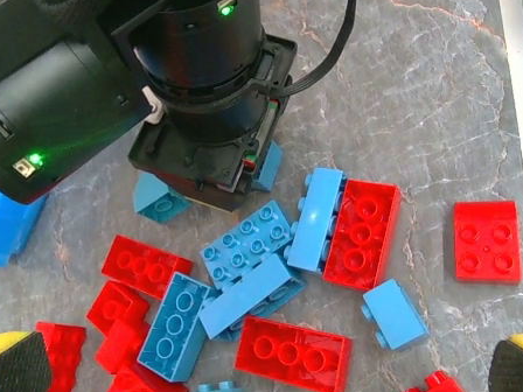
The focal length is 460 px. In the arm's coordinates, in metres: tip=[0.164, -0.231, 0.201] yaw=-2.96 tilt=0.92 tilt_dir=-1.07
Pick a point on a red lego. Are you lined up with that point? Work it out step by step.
Red lego: at (299, 357)
Spot straight below the gripper: (406, 369)
Gap right in the image ≈ -0.056 m
Gap up in the image ≈ 0.007 m
Image right, in the arm's axes = (cos(yaw), sin(yaw)) = (cos(-2.96), sin(-2.96)) = (-0.984, -0.181)
Image up, in the arm's axes = (-sin(yaw), cos(yaw)) = (0.181, -0.984)
Move = gap right × image right + gap up × image up = -0.056 × (-0.984, -0.181) + 0.007 × (0.181, -0.984) = (0.056, 0.003) m
New position = tip + move = (0.164, -0.231) + (0.056, 0.003) = (0.220, -0.228) m
Distance to move = √(0.056² + 0.003²) = 0.056 m
Lined up (within 0.02 m)? 0.056 ≥ 0.02, so no
